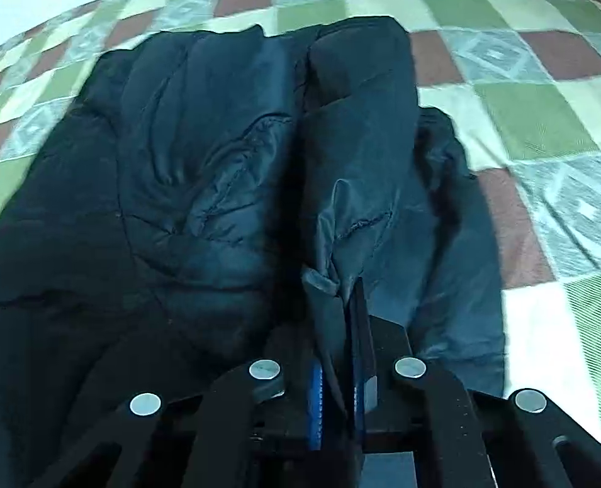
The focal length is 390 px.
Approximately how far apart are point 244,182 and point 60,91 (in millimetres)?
509

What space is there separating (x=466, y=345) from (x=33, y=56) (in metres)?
0.85

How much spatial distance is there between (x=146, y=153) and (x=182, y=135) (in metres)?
0.02

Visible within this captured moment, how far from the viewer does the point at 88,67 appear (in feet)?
1.57

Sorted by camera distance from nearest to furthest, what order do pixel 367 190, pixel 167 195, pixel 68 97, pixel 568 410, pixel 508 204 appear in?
pixel 367 190
pixel 167 195
pixel 568 410
pixel 508 204
pixel 68 97

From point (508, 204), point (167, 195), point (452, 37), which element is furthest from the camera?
point (452, 37)

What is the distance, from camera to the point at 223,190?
0.14 metres

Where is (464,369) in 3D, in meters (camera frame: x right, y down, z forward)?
(0.080, 0.065, 0.176)

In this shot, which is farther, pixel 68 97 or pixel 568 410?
pixel 68 97

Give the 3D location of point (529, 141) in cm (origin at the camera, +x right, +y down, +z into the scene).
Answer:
(19.2, -8.3, 27.6)

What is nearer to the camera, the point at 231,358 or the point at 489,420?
the point at 489,420

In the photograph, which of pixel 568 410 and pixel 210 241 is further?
pixel 568 410

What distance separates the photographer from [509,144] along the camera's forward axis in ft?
0.91

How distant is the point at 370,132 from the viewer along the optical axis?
0.13 meters

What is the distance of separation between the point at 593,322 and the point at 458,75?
0.872 feet

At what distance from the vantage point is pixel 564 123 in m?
0.28

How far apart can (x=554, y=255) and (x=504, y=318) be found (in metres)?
0.06

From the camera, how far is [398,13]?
0.41 m

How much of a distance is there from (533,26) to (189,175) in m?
0.46

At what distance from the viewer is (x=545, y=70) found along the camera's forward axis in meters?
0.32

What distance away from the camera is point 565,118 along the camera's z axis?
281 millimetres

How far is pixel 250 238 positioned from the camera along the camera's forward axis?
13.8 centimetres

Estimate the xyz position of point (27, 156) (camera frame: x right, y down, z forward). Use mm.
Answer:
(-350, -96, 392)
